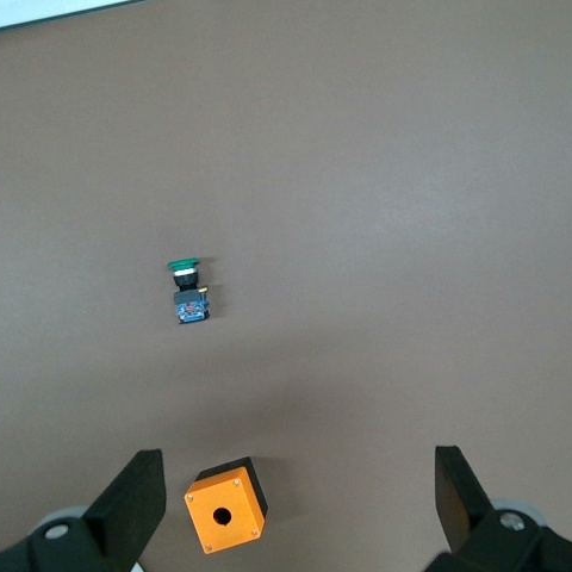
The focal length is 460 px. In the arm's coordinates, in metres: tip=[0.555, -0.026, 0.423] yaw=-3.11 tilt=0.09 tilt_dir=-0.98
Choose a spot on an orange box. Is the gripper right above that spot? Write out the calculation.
Orange box: at (225, 501)
Going straight down, the gripper lands at: (335, 322)
Gap right in the picture ~ -0.130 m
Gap up in the picture ~ -0.205 m
Picture right, in the arm's axes = (cos(yaw), sin(yaw)) = (cos(-3.11), sin(-3.11)) = (-1.000, -0.032)
Picture up, in the arm's axes = (-sin(yaw), cos(yaw)) = (0.032, -1.000)
Move = gap right * picture right + gap up * picture up = -0.130 * (-1.000, -0.032) + (-0.205) * (0.032, -1.000) = (0.123, 0.209) m
Goal = tip + move = (0.555, -0.026) + (0.123, 0.209) = (0.678, 0.183) m
Length of the move = sqrt(0.123**2 + 0.209**2) = 0.243 m
Lined up (within 0.02 m)? 0.243 >= 0.02, so no
